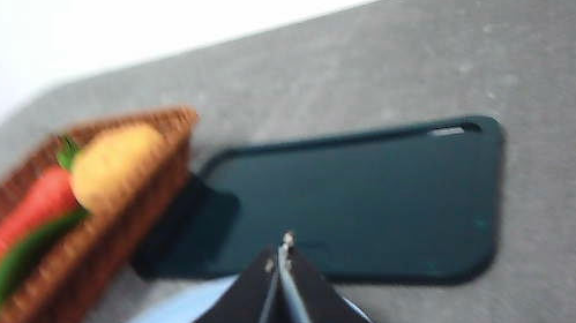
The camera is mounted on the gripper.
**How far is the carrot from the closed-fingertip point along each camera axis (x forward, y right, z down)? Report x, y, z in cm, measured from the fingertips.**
(33.3, -23.0, 2.7)

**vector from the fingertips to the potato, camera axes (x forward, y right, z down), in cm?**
(31.5, -13.9, -2.3)

